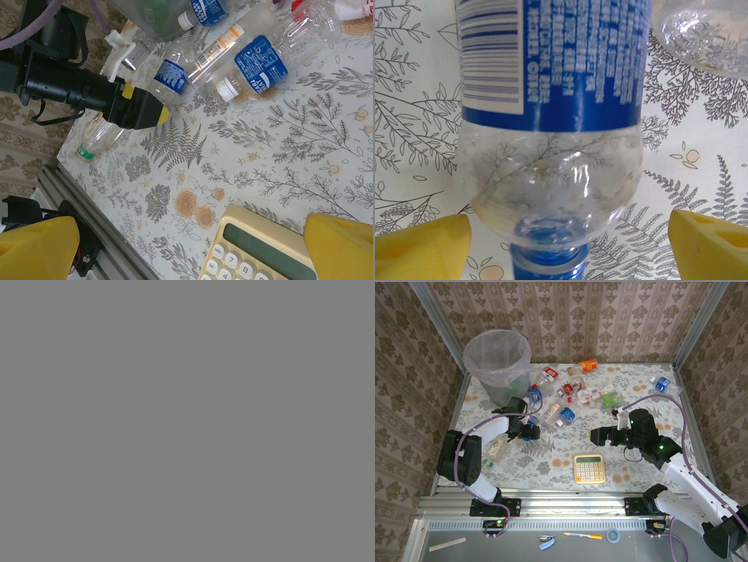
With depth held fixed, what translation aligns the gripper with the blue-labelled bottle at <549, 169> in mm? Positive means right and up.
(-6, 34)

